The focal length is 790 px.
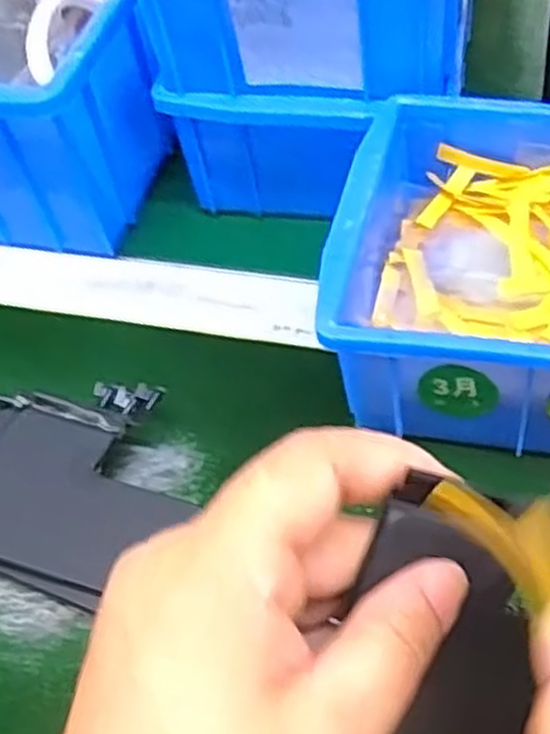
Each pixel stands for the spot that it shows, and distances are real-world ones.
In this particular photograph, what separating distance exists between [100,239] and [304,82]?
11.9 cm

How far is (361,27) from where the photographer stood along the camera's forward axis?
13.33 inches

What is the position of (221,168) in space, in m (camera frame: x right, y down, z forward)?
(-0.021, -0.087, 0.408)

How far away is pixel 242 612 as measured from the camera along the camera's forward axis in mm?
143

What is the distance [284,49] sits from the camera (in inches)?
13.97

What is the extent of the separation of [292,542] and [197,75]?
0.878 ft

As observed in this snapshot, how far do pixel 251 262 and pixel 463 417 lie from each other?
210mm

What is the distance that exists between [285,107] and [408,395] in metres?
0.144

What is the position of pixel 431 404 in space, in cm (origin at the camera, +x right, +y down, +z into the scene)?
(5.9, 1.5, 29.2)

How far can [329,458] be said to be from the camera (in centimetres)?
16.3

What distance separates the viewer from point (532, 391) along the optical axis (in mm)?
269

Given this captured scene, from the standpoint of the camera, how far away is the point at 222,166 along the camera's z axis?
40.7cm

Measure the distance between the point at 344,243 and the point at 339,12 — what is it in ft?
0.317

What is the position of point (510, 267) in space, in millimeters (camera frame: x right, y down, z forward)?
(91, -36, 306)

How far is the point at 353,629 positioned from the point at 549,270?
0.620ft

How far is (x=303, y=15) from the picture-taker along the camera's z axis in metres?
0.343

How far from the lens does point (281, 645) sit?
0.481 feet

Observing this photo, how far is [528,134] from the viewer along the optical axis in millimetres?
343
